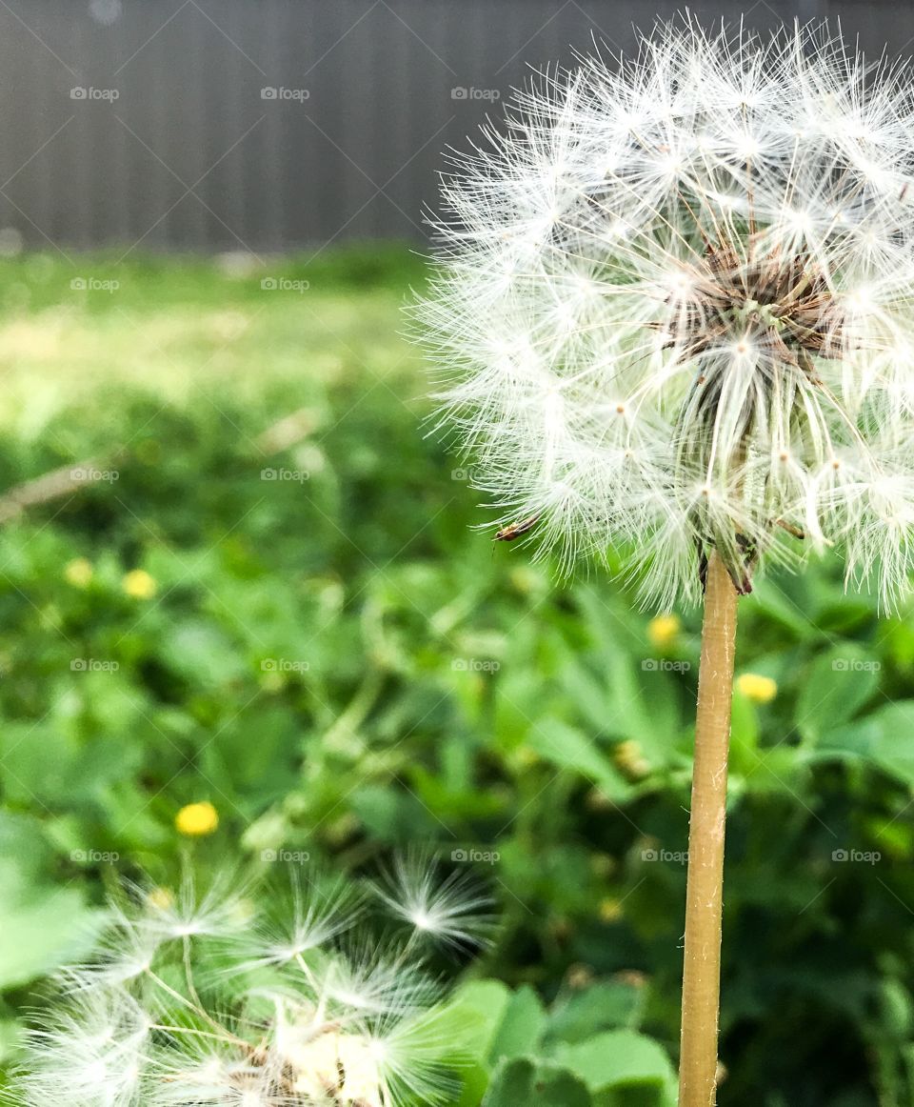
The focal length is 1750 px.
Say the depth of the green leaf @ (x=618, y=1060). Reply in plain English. The green leaf @ (x=618, y=1060) lies at roughly 18.0 centimeters from the camera.
